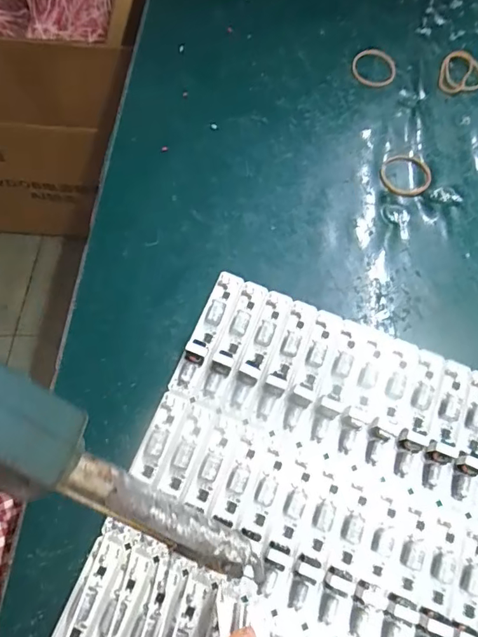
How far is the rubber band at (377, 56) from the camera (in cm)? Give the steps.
Edges: (351, 68), (396, 68)
Real span ≈ 3.1 cm
Span in pixels = 396 − 351 = 45 px
Focal length ≈ 480 px
Depth = focal length × real span ÷ span in pixels = 480 × 3.1 ÷ 45 = 33.1 cm
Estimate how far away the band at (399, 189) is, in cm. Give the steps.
Edges: (379, 176), (432, 176)
Real span ≈ 3.3 cm
Span in pixels = 432 − 379 = 53 px
Depth = focal length × real span ÷ span in pixels = 480 × 3.3 ÷ 53 = 29.9 cm
